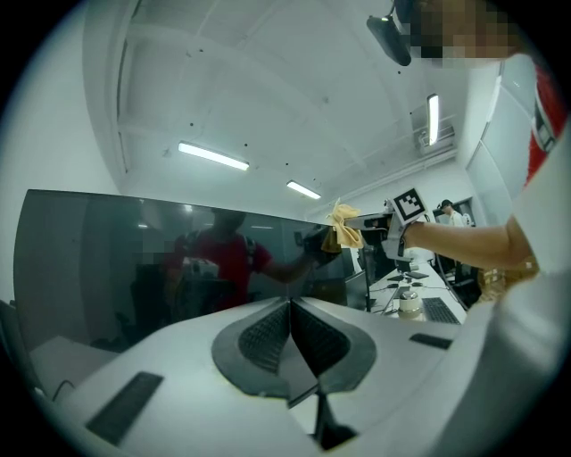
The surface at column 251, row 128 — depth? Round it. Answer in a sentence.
It's roughly 7 feet from the lens.

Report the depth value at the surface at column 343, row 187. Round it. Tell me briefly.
Depth: 13 feet.

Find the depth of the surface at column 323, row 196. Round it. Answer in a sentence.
Its depth is about 15 feet.

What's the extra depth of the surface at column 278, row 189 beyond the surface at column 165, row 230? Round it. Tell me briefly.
13 feet more distance.

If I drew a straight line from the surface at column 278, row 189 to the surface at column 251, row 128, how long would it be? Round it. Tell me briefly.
7 feet or so.

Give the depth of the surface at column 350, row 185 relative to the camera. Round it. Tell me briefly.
Roughly 13 feet from the viewpoint.

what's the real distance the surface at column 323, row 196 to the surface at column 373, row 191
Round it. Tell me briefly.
About 5 feet, straight-line.

